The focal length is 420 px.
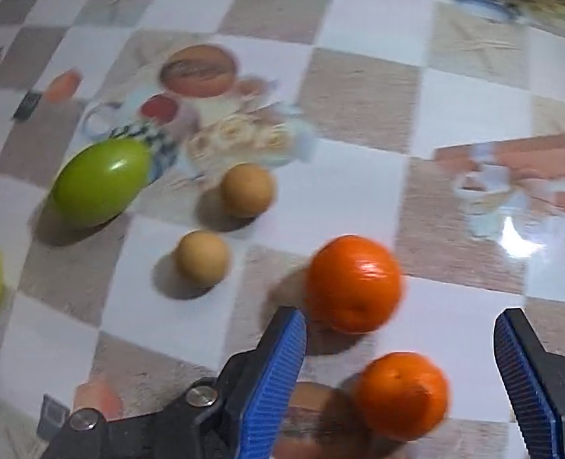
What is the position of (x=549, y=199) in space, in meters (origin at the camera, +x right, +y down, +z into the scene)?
(0.136, -0.014, 0.185)

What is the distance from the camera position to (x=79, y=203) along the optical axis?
0.619ft

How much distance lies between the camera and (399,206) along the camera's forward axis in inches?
7.74

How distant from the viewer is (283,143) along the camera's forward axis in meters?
0.216

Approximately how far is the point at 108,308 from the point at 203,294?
0.053m

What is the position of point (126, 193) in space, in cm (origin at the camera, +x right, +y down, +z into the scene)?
(-7.9, -1.6, 20.1)

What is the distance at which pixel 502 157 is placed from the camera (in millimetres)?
197

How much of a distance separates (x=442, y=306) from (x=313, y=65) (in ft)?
0.493

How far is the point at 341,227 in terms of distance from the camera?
7.76 inches

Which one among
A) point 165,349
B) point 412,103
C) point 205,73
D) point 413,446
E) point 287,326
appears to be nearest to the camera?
point 287,326

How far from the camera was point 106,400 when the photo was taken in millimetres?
184

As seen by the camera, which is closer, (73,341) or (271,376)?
(271,376)

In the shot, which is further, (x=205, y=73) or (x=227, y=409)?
(x=205, y=73)

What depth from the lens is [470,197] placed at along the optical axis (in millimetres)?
193

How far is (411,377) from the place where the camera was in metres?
0.144

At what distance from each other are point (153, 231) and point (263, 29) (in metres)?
0.139

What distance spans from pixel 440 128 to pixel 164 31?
0.191m

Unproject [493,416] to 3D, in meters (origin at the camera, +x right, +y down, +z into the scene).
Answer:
(0.088, 0.086, 0.158)

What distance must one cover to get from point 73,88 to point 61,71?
25 mm

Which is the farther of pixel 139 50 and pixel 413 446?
pixel 139 50

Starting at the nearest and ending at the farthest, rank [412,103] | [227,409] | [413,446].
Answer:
[227,409] → [413,446] → [412,103]

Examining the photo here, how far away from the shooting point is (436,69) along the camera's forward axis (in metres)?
0.219

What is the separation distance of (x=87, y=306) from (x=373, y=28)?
227 mm
